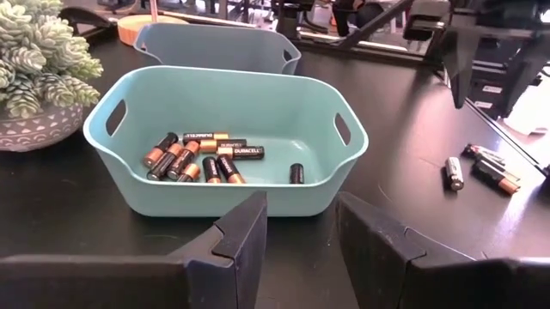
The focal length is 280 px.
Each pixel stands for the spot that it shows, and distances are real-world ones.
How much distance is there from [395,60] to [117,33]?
0.68 metres

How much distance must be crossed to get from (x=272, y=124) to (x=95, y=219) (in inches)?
8.25

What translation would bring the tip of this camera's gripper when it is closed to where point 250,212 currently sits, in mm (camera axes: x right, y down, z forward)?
(-18, -3, -27)

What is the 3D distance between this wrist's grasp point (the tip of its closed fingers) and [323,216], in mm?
172

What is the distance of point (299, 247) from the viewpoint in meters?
0.25

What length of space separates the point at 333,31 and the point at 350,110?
58.3cm

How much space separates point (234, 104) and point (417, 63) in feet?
1.75

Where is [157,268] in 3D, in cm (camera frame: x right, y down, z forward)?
(-1.5, 1.4, 3.5)

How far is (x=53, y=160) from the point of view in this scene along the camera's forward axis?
0.31m

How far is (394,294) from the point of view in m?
0.06

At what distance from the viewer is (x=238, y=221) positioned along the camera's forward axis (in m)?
0.08

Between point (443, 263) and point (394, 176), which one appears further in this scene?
point (394, 176)

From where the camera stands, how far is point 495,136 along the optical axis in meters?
0.42

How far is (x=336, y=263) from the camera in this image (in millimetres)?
235

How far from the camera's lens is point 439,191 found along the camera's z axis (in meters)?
0.31

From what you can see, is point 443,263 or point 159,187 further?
point 159,187

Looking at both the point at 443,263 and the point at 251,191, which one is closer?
the point at 443,263

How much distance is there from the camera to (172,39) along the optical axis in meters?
0.47

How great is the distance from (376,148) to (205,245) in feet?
1.09

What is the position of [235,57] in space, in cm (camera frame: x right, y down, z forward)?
(-7.6, -18.2, 49.9)

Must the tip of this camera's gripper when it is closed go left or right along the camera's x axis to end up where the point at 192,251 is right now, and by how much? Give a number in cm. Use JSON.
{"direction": "left", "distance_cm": 2.9}

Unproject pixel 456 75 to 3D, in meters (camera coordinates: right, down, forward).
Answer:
(0.182, -0.084, 0.280)

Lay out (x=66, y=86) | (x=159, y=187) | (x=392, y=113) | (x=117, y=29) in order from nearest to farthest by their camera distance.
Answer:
(x=159, y=187) < (x=66, y=86) < (x=392, y=113) < (x=117, y=29)

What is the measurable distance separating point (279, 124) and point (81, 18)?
653 millimetres

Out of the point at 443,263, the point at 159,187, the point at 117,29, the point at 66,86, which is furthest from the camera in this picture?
the point at 117,29

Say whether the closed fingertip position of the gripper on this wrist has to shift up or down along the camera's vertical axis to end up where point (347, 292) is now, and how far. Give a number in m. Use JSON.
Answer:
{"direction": "down", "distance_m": 0.086}

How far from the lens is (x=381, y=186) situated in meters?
0.31
